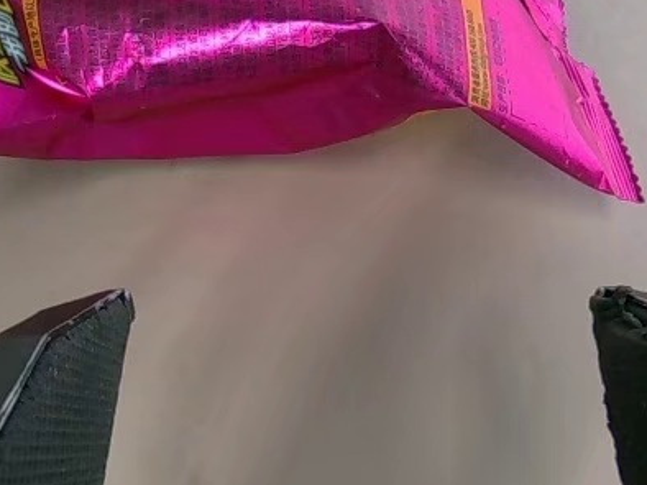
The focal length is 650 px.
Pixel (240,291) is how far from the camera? 16.3 centimeters
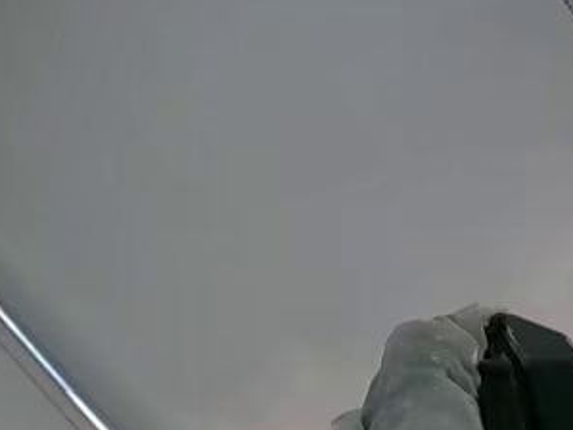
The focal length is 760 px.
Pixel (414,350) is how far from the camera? 8.7 centimeters
